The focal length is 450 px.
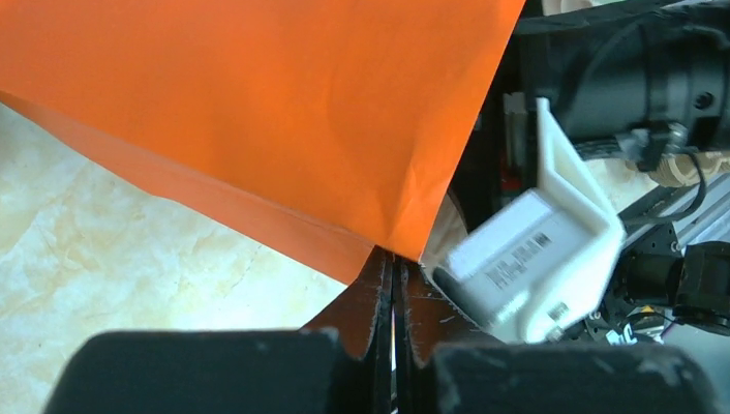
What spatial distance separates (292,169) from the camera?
137mm

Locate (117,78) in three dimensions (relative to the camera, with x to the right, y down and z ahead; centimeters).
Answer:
(-8.8, -4.6, 16.2)

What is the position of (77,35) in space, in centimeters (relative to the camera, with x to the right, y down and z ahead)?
(-11.0, -6.6, 17.5)

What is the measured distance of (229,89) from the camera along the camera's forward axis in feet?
0.492

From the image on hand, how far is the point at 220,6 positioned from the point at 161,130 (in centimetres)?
5.0

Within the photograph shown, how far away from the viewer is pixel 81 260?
1.048 feet

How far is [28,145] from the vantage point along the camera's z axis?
1.007 feet

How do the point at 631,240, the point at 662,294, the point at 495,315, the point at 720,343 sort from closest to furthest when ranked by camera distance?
the point at 495,315 < the point at 662,294 < the point at 631,240 < the point at 720,343

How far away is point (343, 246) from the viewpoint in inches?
5.77

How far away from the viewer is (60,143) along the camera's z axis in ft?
1.030

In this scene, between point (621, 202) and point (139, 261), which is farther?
point (621, 202)

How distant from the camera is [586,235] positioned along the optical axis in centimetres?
12.2

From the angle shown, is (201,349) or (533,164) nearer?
(201,349)

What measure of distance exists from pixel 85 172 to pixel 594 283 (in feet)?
1.076

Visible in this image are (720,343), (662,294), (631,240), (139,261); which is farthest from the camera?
(720,343)

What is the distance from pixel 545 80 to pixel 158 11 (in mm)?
142

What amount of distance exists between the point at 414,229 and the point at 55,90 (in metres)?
0.143

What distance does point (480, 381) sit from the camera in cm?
3.1

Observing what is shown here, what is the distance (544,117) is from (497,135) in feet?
0.104

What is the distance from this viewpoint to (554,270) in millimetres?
120

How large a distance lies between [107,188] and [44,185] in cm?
3.6

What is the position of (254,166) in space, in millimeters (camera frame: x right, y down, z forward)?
(-34, -13, 140)

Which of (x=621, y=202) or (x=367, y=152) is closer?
(x=367, y=152)
